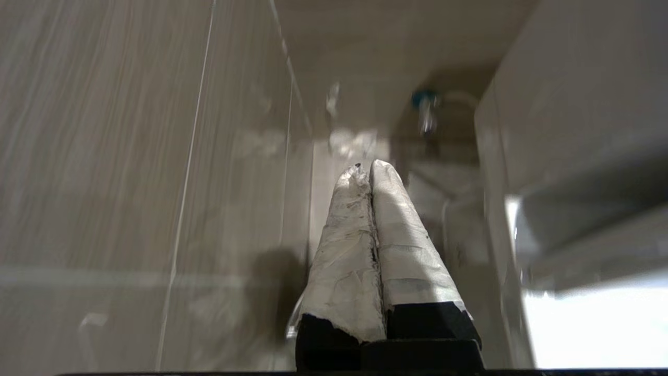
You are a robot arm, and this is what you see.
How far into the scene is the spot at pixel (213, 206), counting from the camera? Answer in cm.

Looks like 25.9 centimeters.

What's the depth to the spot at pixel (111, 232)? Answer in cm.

About 15.1 centimeters from the camera.

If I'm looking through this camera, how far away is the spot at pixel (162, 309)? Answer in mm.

Maybe 189 millimeters.

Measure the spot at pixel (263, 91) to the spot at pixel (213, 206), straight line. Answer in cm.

Best guess: 19.6 centimeters.

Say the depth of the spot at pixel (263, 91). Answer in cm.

Somewhere near 40.3 centimeters.

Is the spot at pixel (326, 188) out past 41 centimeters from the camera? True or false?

True.

